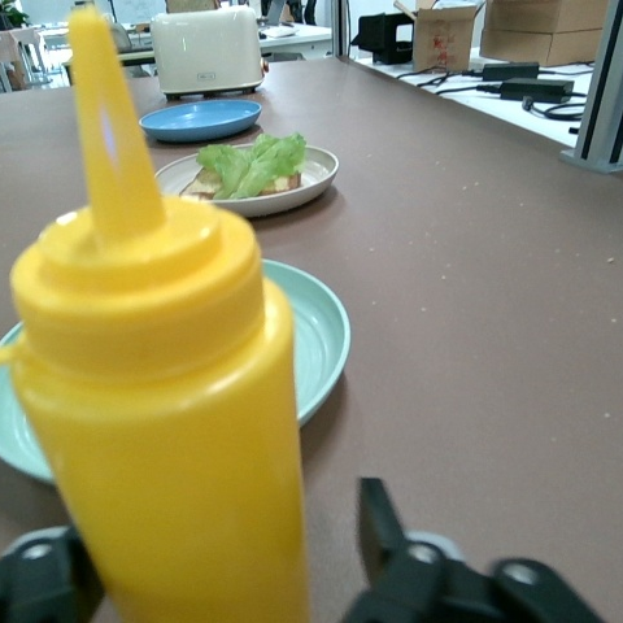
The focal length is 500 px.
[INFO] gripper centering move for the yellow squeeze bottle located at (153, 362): Left by 0.6 cm, up by 6.5 cm
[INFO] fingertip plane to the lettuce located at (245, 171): 35.6 cm
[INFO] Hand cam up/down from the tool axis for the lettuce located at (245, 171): Up
